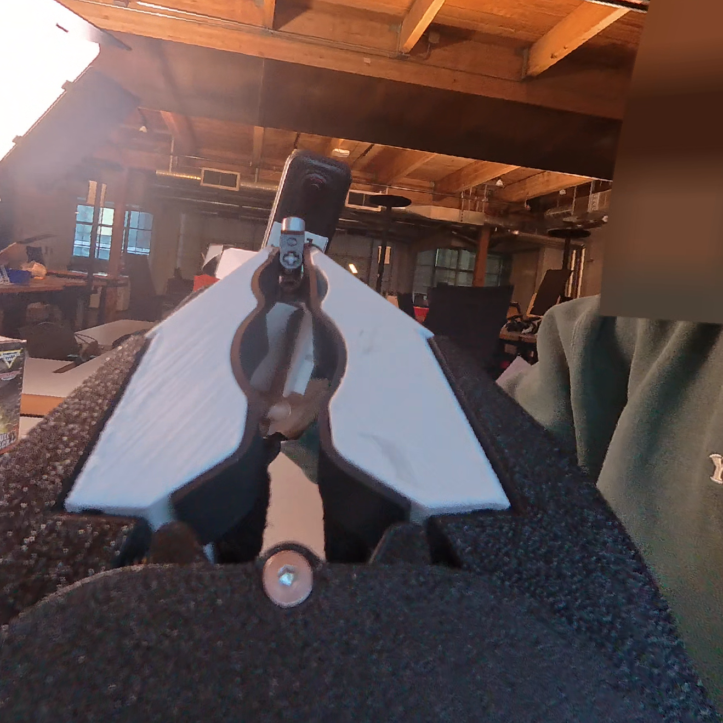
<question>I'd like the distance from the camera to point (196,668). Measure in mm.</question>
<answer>Estimated at 48 mm.</answer>
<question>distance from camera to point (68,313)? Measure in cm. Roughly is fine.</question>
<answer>Somewhere near 368 cm.</answer>
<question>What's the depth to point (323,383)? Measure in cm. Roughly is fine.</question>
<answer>The camera is 18 cm from point (323,383).</answer>
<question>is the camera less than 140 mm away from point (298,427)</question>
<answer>No.</answer>
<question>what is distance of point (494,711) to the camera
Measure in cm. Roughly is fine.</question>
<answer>About 5 cm.</answer>
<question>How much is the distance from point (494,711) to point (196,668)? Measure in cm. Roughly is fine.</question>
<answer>roughly 3 cm</answer>
